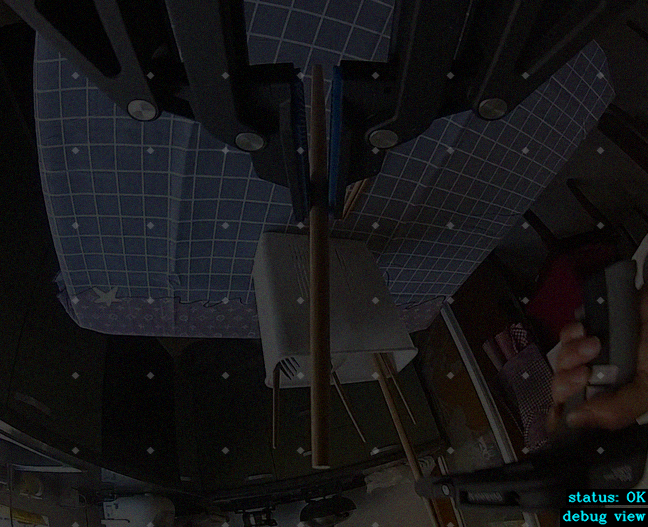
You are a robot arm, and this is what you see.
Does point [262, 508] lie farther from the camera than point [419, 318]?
Yes.
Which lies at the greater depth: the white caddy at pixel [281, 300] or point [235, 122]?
The white caddy at pixel [281, 300].
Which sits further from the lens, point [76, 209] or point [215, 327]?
Point [215, 327].
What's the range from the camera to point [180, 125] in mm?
About 263 millimeters.
